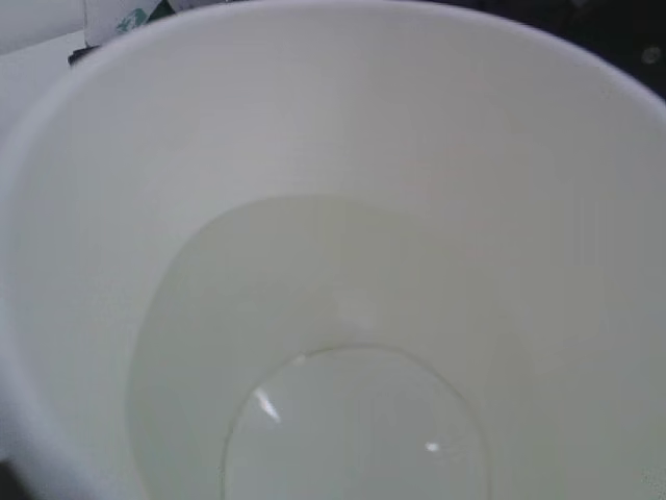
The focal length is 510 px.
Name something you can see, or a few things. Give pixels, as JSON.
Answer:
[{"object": "water", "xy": [343, 418]}]

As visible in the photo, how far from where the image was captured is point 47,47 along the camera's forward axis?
0.424 m
